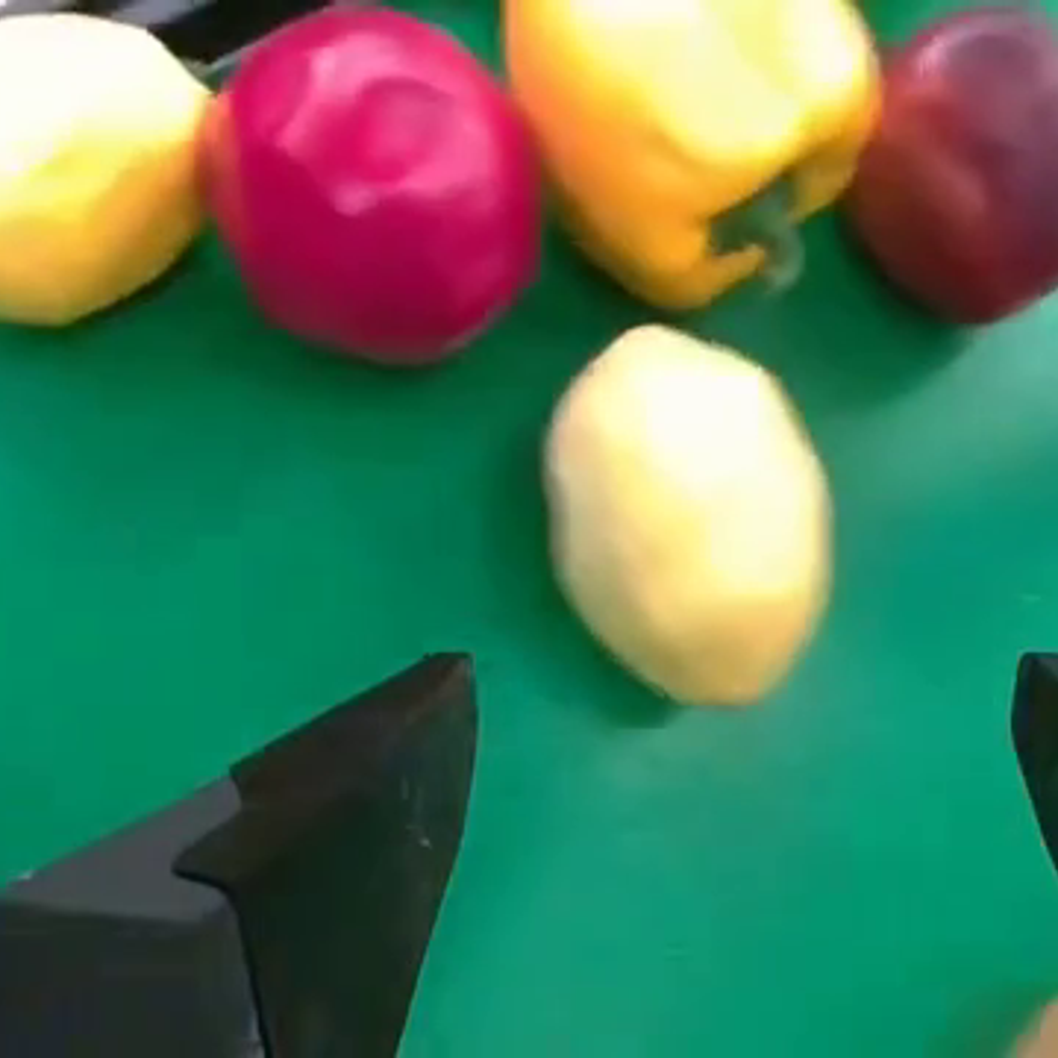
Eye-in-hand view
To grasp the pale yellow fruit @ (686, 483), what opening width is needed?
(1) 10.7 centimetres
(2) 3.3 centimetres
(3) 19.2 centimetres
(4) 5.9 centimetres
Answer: (4)
